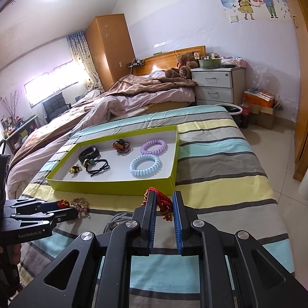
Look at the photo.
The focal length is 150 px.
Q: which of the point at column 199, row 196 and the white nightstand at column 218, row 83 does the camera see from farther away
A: white nightstand at column 218, row 83
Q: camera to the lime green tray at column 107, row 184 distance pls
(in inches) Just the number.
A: 8
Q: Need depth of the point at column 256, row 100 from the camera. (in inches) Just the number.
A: 41
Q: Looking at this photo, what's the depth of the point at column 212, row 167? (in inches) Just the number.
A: 8
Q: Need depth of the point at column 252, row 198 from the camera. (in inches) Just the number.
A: 6
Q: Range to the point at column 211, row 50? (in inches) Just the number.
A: 50
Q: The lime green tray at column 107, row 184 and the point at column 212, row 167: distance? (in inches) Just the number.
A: 6
